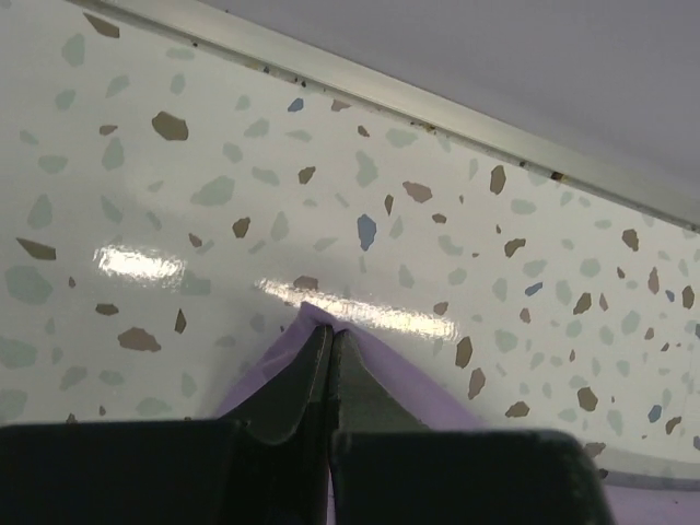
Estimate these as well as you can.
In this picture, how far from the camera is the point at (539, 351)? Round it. roughly 12 in
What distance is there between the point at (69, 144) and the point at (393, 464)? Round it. roughly 10 in
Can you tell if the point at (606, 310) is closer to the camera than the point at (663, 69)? nope
